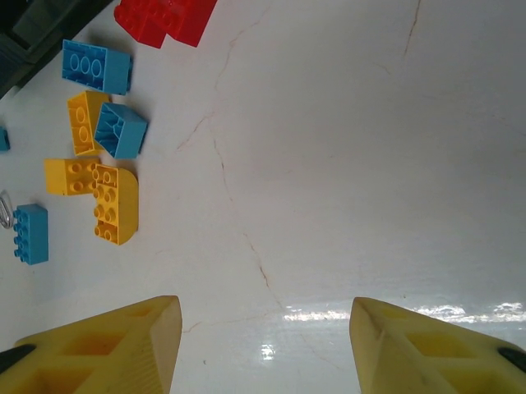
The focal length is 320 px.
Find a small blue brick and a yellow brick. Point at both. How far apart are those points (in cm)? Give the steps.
Small blue brick: at (31, 244), depth ≈ 36.1 cm
Yellow brick: at (68, 176), depth ≈ 27.3 cm
Gap across the image ≈ 11.9 cm
Depth gap = 36.1 − 27.3 = 8.8 cm
Total distance = √(gap across the image² + depth gap²) = √(11.9² + 8.8²) = 14.8 cm
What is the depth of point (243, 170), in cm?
20.5
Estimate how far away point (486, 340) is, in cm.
6.7
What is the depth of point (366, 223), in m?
0.166
